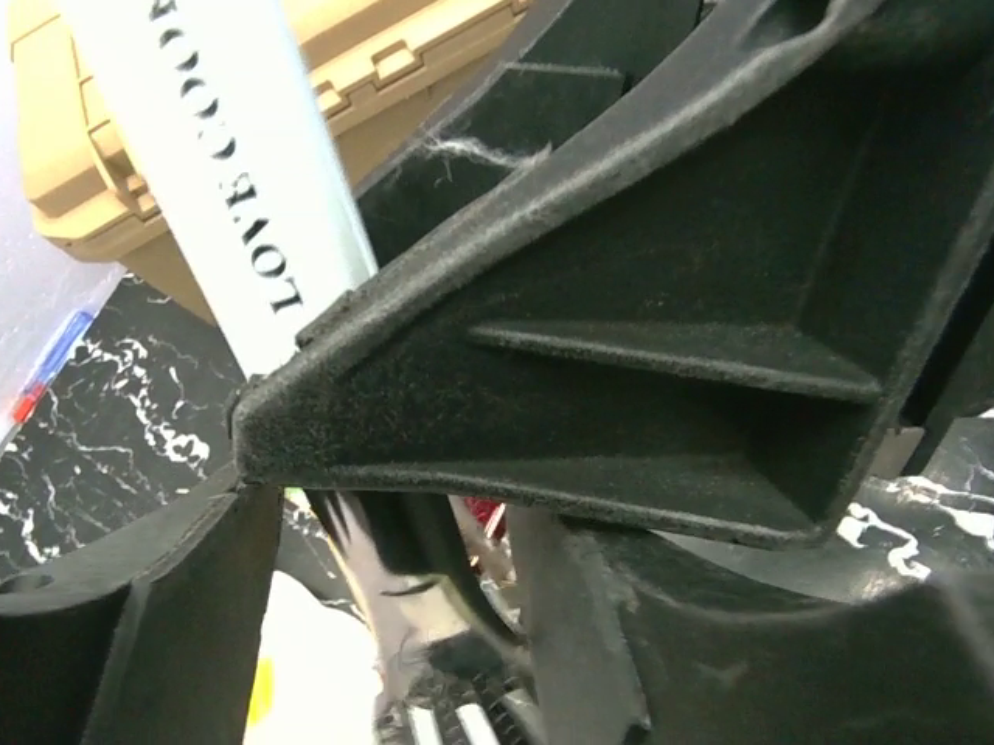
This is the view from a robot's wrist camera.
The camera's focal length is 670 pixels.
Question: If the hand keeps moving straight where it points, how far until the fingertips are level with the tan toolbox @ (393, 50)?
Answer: About 31.6 cm

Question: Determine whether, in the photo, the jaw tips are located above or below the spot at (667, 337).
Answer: Below

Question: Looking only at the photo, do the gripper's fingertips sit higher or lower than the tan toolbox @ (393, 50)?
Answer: Lower

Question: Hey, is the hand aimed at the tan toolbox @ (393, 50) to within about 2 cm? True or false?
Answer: False

